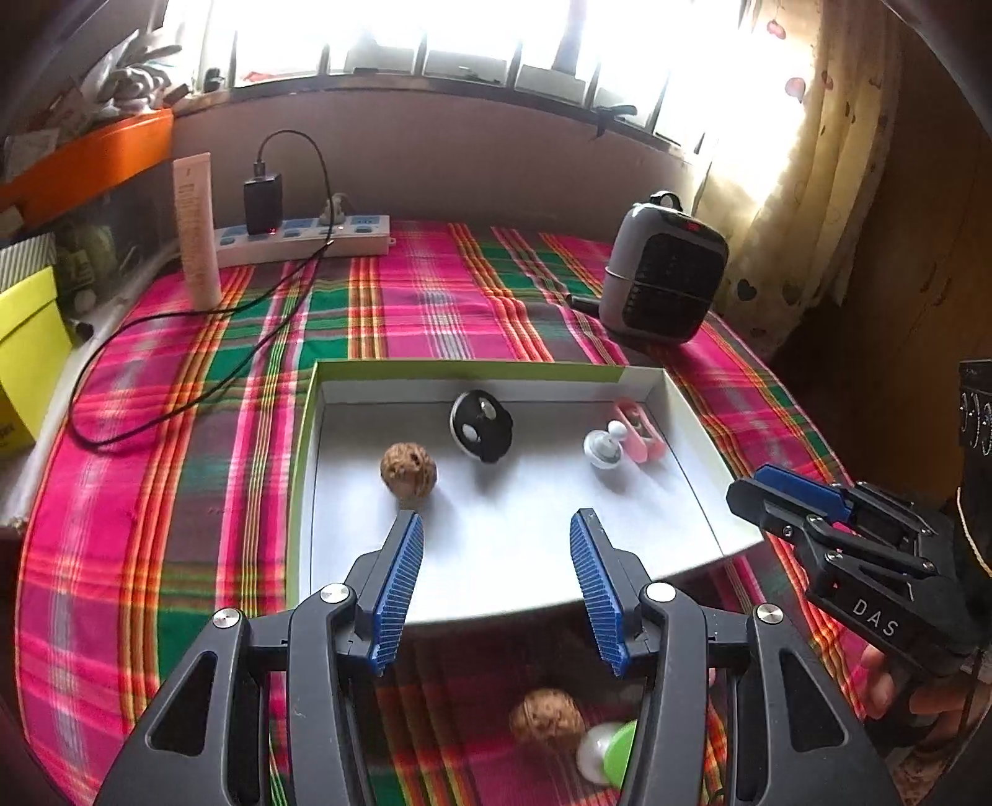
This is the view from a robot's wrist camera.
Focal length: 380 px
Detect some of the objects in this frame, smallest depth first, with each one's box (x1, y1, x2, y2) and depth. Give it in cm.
white shallow box: [287, 360, 763, 623]; 18.7 cm
small white round object: [583, 430, 622, 469]; 22.3 cm
gray portable fan heater: [567, 191, 728, 343]; 29.7 cm
black charger adapter: [243, 161, 283, 235]; 30.6 cm
white power strip: [215, 215, 391, 268]; 36.0 cm

